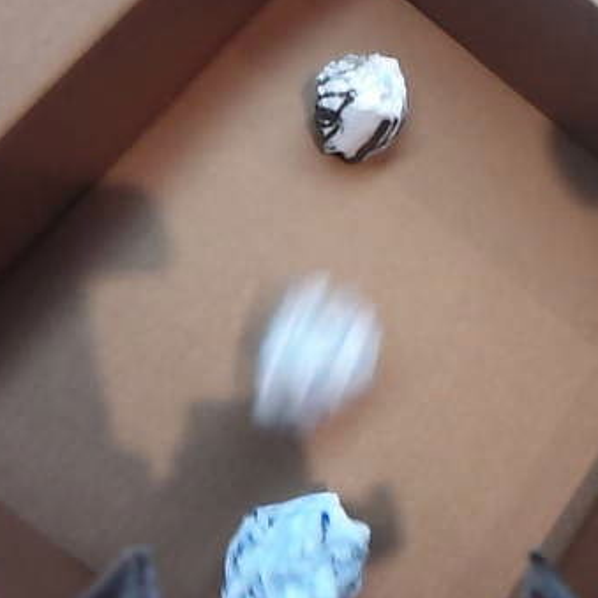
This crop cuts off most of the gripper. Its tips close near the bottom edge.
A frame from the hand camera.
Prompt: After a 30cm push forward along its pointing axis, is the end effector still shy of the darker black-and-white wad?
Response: no

